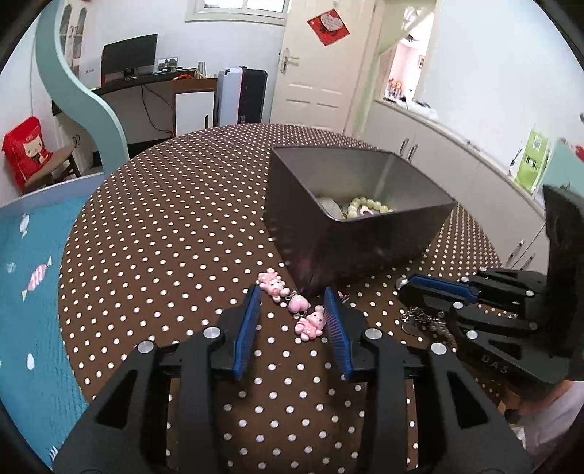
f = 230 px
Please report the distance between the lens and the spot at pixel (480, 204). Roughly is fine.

About 67 centimeters

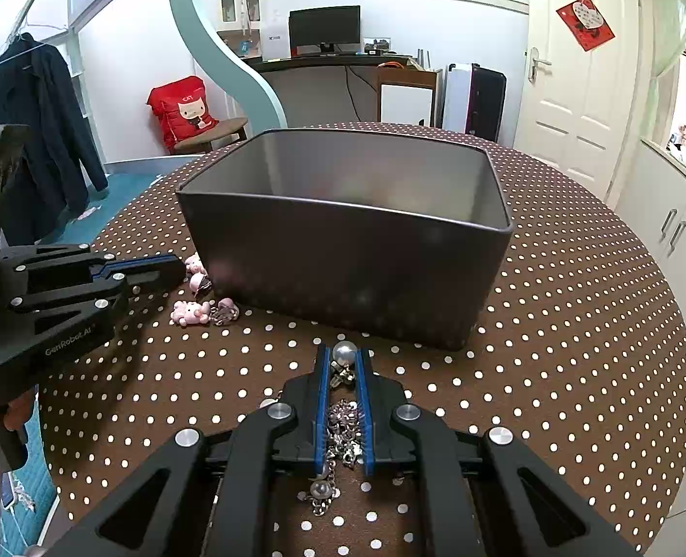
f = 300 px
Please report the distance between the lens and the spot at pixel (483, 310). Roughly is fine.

About 15 centimeters

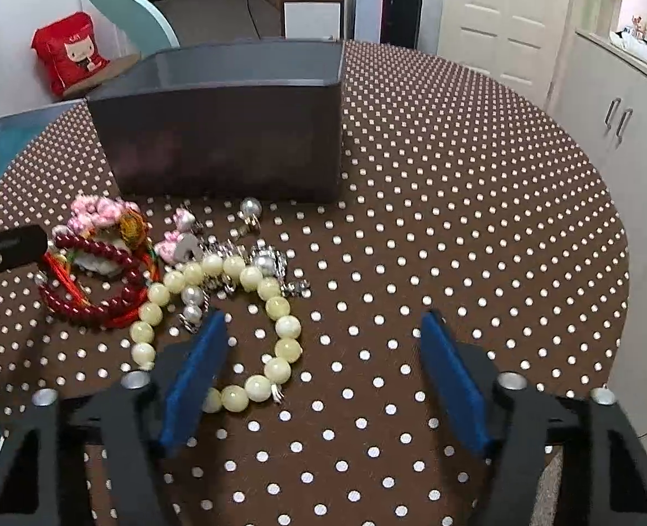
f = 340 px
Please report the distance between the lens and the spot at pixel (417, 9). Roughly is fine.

About 127 centimeters

